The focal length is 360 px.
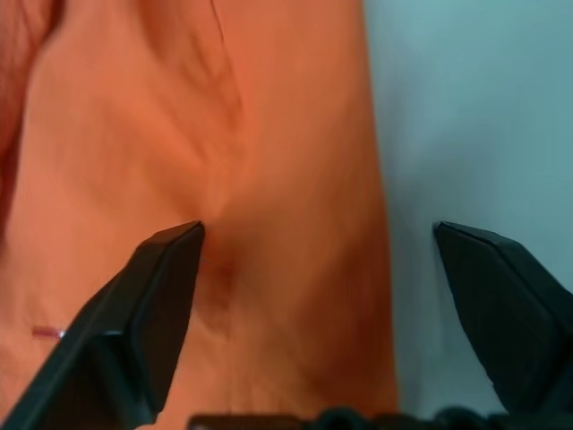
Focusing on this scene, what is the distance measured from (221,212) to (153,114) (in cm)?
3.9

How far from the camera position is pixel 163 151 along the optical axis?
0.358ft

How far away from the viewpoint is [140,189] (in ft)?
0.365

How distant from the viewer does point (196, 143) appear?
107mm

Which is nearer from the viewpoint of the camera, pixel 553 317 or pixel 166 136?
pixel 553 317

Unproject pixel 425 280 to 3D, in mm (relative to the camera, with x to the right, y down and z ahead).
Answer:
(39, 19, 99)

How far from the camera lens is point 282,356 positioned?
0.094 metres

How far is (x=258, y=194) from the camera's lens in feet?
0.312

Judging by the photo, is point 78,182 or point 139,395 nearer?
point 139,395

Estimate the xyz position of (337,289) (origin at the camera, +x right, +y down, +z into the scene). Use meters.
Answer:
(0.013, 0.019, 0.090)

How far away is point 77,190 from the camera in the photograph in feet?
0.382

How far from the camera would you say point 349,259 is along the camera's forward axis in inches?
3.59

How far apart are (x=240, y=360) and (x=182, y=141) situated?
0.067 metres

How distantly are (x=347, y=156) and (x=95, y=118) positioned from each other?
83 millimetres

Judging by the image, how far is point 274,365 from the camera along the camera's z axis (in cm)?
9.5

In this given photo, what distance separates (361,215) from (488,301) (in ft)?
0.114

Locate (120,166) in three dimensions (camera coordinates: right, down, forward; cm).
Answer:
(-5.3, -1.5, 11.2)

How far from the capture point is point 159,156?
110mm

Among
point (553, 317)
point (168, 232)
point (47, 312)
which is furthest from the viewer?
point (47, 312)

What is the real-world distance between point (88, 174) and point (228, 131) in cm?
5.1

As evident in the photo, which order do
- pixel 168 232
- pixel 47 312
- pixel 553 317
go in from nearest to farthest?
pixel 553 317, pixel 168 232, pixel 47 312

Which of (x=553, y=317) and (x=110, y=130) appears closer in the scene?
(x=553, y=317)

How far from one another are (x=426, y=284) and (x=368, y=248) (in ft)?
0.073
